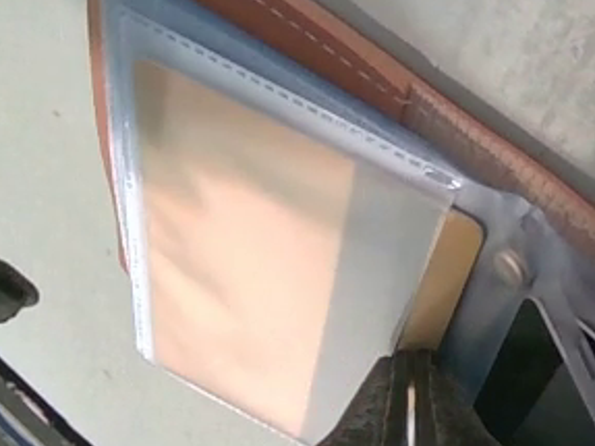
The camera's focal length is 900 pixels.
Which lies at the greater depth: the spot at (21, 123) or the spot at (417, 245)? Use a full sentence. From the camera's viewpoint, the farther of the spot at (21, 123) and the spot at (417, 245) is the spot at (21, 123).
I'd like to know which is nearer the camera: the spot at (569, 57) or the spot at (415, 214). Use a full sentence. For the spot at (569, 57) versus the spot at (415, 214), closer to the camera is the spot at (569, 57).
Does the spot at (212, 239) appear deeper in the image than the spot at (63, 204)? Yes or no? No.
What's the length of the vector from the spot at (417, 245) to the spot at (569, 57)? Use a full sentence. The distance separating the spot at (417, 245) and the spot at (569, 57) is roughly 0.037 metres.
